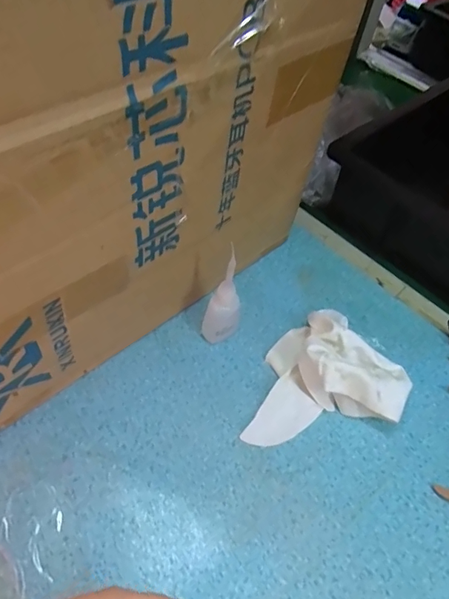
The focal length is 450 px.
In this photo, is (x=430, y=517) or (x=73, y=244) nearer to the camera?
(x=73, y=244)

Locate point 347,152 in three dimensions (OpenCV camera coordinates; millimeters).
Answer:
(128, -153, 464)

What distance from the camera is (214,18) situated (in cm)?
21.9

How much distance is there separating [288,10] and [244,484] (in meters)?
0.309

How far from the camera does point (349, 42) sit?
0.316 meters

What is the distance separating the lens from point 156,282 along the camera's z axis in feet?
1.138

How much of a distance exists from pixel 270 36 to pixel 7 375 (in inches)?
10.32

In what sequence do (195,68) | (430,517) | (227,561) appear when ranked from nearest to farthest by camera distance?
1. (195,68)
2. (227,561)
3. (430,517)

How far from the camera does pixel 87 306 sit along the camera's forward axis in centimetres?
30.5

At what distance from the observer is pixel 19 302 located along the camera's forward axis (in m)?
0.246

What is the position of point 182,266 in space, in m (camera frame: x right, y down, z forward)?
(-0.034, -0.026, 0.360)

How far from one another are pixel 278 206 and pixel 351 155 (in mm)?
119

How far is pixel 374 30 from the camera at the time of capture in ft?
2.532

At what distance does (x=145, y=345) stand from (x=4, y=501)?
15.3 cm

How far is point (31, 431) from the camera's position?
335 millimetres

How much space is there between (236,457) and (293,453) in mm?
44

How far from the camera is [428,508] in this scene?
1.093 ft

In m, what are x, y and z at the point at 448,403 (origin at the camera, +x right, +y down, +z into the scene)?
(0.193, 0.090, 0.385)

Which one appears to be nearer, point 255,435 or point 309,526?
point 309,526

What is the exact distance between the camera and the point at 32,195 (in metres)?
0.206

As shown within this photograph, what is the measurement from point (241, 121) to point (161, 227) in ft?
0.281

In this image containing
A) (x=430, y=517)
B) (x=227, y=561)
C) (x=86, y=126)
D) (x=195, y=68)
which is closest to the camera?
(x=86, y=126)

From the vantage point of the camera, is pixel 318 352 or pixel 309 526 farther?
pixel 318 352
